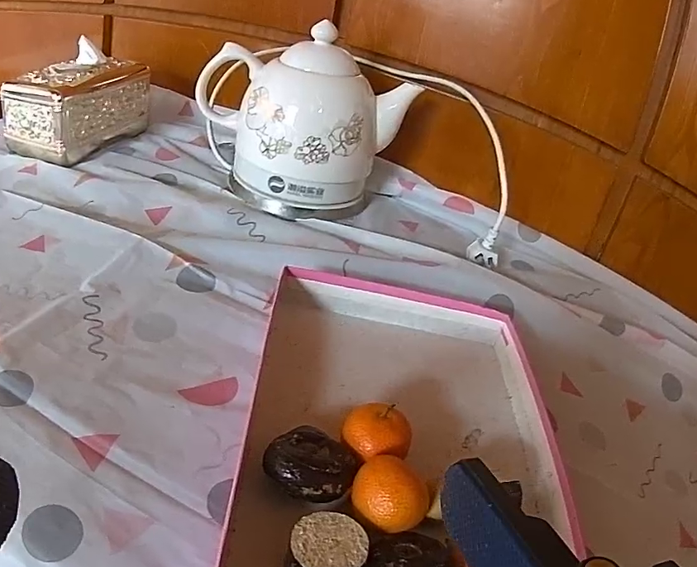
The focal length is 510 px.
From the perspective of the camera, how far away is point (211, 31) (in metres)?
0.630

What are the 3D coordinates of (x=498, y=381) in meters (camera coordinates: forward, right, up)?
(0.371, 0.116, -0.071)

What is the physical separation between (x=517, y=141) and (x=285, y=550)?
1.654 ft

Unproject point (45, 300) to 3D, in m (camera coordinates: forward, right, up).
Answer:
(0.318, -0.216, -0.010)

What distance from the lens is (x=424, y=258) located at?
461 mm

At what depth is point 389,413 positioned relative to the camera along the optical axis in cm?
26.7

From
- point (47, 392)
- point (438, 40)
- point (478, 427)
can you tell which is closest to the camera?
point (47, 392)

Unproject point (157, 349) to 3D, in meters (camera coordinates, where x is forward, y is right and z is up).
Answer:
(0.311, -0.123, -0.043)

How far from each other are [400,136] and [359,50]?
0.388 ft

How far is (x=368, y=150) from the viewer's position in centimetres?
50.9

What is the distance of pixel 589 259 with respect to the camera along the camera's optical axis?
0.569 metres

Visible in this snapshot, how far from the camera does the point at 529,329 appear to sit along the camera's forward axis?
0.443 m

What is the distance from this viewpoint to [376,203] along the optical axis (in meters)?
0.585

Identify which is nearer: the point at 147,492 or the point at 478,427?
the point at 147,492

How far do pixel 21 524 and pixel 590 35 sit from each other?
64.9cm

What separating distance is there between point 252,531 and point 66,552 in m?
0.090

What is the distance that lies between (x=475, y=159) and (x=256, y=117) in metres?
0.267

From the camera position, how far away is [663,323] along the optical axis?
1.718 ft

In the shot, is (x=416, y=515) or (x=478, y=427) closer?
(x=416, y=515)

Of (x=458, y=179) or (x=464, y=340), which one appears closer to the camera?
(x=464, y=340)

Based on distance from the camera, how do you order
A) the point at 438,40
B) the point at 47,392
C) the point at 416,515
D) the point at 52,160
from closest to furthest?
the point at 416,515 < the point at 47,392 < the point at 52,160 < the point at 438,40

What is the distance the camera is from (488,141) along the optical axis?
573 millimetres

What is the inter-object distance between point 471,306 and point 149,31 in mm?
610
